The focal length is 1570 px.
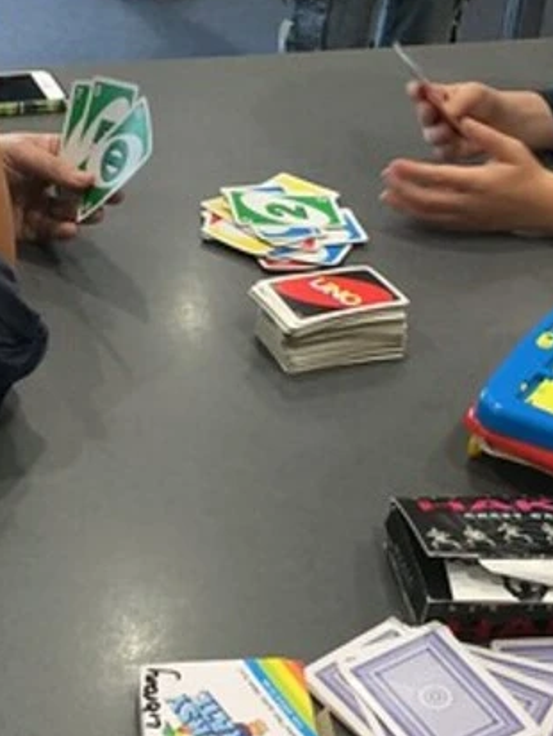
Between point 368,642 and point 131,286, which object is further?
point 131,286

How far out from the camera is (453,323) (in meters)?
1.23

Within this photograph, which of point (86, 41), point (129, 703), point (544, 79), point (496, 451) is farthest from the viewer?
point (86, 41)

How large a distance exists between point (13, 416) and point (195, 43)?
2.78 m

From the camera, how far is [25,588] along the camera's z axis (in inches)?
36.6

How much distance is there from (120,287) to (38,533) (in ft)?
1.02

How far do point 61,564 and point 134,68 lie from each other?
2.44 ft

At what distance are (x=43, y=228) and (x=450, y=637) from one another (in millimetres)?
548

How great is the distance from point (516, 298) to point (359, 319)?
0.59 ft

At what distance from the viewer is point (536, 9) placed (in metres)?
3.16

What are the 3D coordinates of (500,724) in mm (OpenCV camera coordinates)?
(120, 192, 852)

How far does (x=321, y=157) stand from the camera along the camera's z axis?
4.75ft

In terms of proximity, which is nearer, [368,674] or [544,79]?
[368,674]

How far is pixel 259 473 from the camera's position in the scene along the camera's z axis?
1042 millimetres

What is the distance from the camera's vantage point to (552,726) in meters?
0.86

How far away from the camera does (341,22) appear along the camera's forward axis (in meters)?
2.65

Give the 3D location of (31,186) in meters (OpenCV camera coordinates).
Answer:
(-0.20, -0.15, 1.28)

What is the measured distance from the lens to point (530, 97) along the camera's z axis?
1.55 meters

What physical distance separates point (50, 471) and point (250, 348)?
21 cm

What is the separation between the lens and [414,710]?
856mm

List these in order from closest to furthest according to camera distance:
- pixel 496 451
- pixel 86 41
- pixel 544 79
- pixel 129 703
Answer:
pixel 129 703, pixel 496 451, pixel 544 79, pixel 86 41

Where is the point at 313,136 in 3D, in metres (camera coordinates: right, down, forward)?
(0.03, -0.22, 1.48)
